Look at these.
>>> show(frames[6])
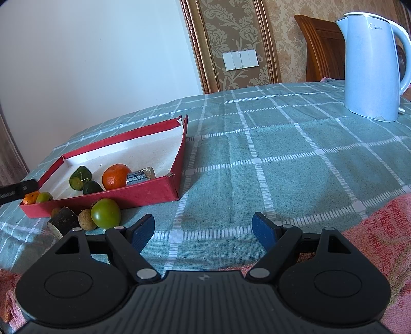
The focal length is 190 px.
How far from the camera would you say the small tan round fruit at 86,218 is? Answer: Around 7.3 inches.
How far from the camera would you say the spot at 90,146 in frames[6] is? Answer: Around 14.4 inches.
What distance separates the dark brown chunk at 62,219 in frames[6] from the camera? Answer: Around 6.9 inches.
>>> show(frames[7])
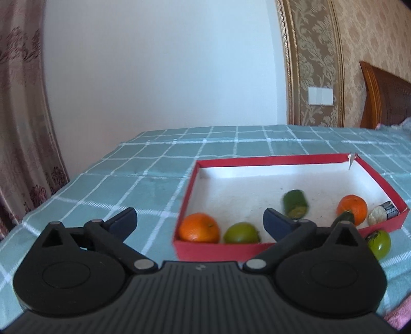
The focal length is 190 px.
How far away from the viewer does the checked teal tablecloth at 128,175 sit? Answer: Around 15.3 inches.
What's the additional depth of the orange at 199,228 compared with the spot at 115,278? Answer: Around 5.0 inches.
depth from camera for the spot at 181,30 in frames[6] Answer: Around 29.3 inches.
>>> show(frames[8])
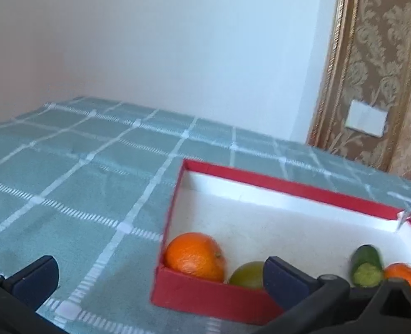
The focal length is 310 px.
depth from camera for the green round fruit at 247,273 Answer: Around 7.4 inches.
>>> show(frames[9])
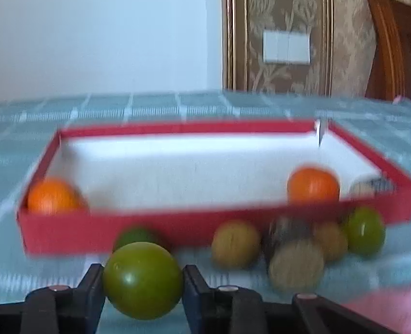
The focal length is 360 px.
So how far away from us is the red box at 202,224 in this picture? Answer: Around 8.7 inches.
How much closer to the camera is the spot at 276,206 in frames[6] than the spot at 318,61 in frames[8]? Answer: 27.3 inches.
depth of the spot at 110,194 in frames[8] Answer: Around 11.8 inches.
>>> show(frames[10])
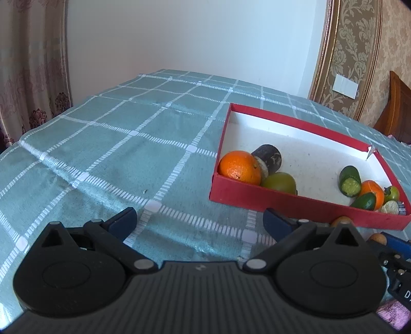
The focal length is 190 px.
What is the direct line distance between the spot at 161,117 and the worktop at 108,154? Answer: Around 4.8 inches.
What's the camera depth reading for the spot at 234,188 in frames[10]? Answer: Around 6.3 inches.
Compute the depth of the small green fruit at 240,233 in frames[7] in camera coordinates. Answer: Around 6.8 inches.
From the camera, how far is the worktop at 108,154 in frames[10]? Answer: Around 8.5 inches.
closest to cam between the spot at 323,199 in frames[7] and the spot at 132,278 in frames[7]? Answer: The spot at 132,278 in frames[7].
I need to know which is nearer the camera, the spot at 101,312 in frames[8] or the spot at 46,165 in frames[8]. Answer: The spot at 101,312 in frames[8].
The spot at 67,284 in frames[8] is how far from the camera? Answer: Around 7.0 inches.
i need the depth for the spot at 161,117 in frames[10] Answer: Around 12.1 inches.
